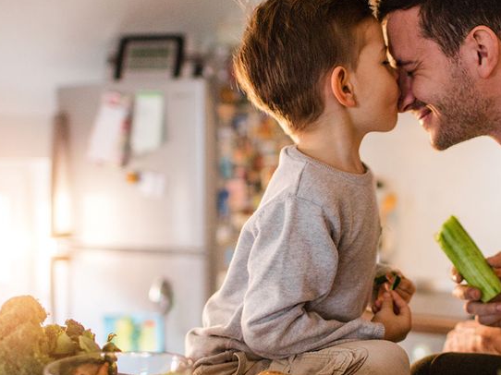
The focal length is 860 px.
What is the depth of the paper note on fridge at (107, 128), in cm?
344.1
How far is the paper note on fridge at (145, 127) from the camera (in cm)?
340.8
